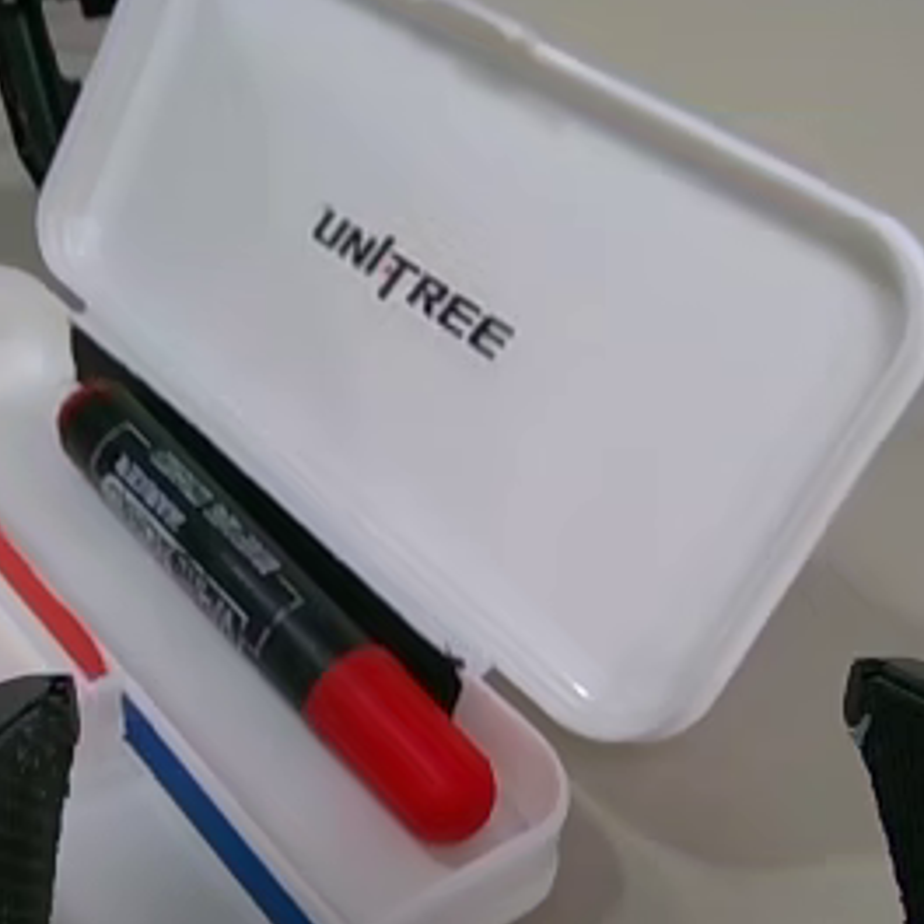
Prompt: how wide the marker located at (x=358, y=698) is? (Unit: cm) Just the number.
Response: 1.4

